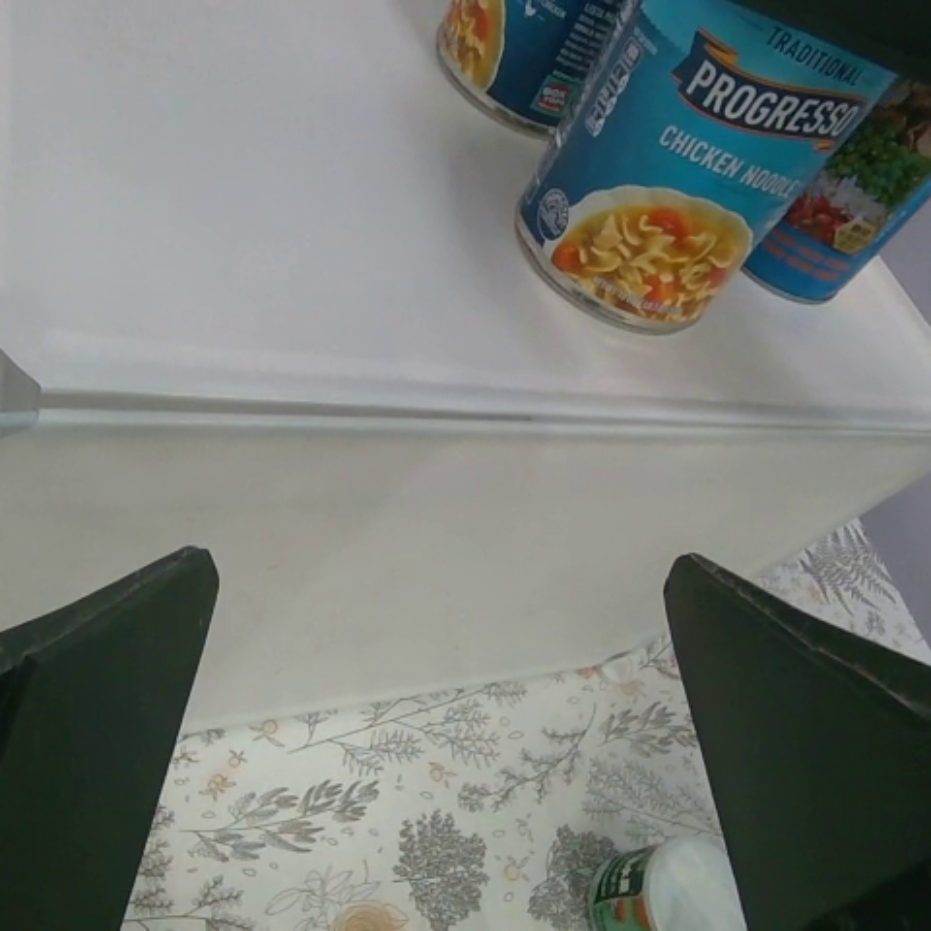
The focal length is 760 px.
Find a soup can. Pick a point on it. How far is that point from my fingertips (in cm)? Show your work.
Where the fingertips would meet: at (431, 570), depth ~ 14.9 cm
Soup can: at (714, 107), depth ~ 21.4 cm
Forward = object depth - fingertip depth = 21.4 - 14.9 = 6.5 cm
Right of the fingertips ~ 7.9 cm
Down from the fingertips ~ -12.4 cm
Straight-line distance = sqrt(forward**2 + right**2 + down**2) = sqrt(6.5**2 + 7.9**2 + (-12.4)**2) = 16.1 cm
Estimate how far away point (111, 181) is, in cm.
20.1
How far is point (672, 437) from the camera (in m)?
0.252
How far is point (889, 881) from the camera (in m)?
0.074
